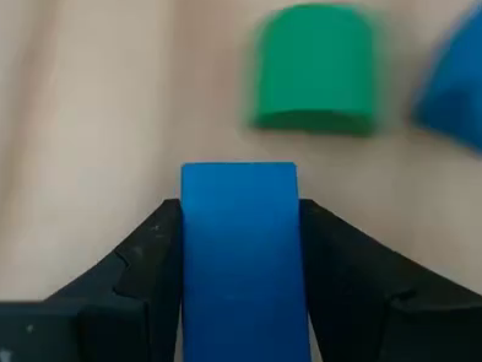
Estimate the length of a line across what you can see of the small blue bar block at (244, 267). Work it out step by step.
True size ≈ 2.6 cm
Endpoints: (182, 268), (302, 267)
Size in the image = √((302 − 182)² + (268 − 267)²) = 120 px
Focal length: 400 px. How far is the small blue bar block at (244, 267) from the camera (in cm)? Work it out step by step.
Distance = focal length × true size / size in the image = 400 × 2.6 / 120 = 8.7 cm
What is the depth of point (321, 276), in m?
0.083
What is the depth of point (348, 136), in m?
0.102
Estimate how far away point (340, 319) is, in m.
0.075
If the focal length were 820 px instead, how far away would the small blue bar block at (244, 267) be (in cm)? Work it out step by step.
Distance = focal length × true size / size in the image = 820 × 2.6 / 120 = 17.8 cm
